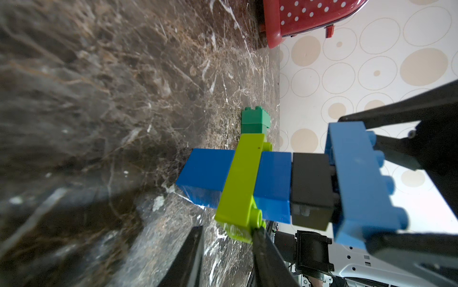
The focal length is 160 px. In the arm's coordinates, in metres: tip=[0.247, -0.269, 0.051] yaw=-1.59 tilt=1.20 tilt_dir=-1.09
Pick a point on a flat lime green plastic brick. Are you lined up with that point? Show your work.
Flat lime green plastic brick: pixel (242, 181)
Where the gripper would land, going straight down: (226, 234)
Offset right in the image ≈ 0.006 m
Offset up in the image ≈ 0.029 m
Image right, in the arm's axes = (cos(yaw), sin(yaw)) = (cos(-1.59), sin(-1.59)) = (-0.019, -1.000)
Image up, in the arm's axes = (-sin(yaw), cos(yaw)) = (1.000, -0.019)
Move = offset right · image right + offset up · image up = 0.006 · (-0.019, -1.000) + 0.029 · (1.000, -0.019) = (0.029, -0.007) m
Target = tip + move = (0.247, -0.269) + (0.029, -0.007) = (0.276, -0.276) m
Length of the move = √(0.029² + (-0.007)²) = 0.030 m
Lined up (within 0.02 m)? 0.030 ≥ 0.02, so no
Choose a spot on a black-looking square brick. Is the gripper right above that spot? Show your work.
Black-looking square brick: pixel (312, 188)
Where the gripper would land, going straight down: (226, 234)
Offset right in the image ≈ 0.007 m
Offset up in the image ≈ 0.028 m
Image right, in the arm's axes = (cos(yaw), sin(yaw)) = (cos(-1.59), sin(-1.59)) = (-0.019, -1.000)
Image up, in the arm's axes = (-sin(yaw), cos(yaw)) = (1.000, -0.019)
Move = offset right · image right + offset up · image up = 0.007 · (-0.019, -1.000) + 0.028 · (1.000, -0.019) = (0.028, -0.008) m
Target = tip + move = (0.247, -0.269) + (0.028, -0.008) = (0.275, -0.277) m
Length of the move = √(0.028² + (-0.008)²) = 0.029 m
Lined up (within 0.02 m)? 0.029 ≥ 0.02, so no
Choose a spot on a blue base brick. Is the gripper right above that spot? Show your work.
Blue base brick: pixel (205, 173)
Where the gripper would land, going straight down: (226, 234)
Offset right in the image ≈ 0.010 m (measured parallel to the ground, though from here the point appears left of the landing spot)
Offset up in the image ≈ 0.030 m
Image right, in the arm's axes = (cos(yaw), sin(yaw)) = (cos(-1.59), sin(-1.59)) = (-0.019, -1.000)
Image up, in the arm's axes = (-sin(yaw), cos(yaw)) = (1.000, -0.019)
Move = offset right · image right + offset up · image up = 0.010 · (-0.019, -1.000) + 0.030 · (1.000, -0.019) = (0.030, -0.011) m
Target = tip + move = (0.247, -0.269) + (0.030, -0.011) = (0.277, -0.280) m
Length of the move = √(0.030² + (-0.011)²) = 0.032 m
Lined up (within 0.02 m)? 0.032 ≥ 0.02, so no
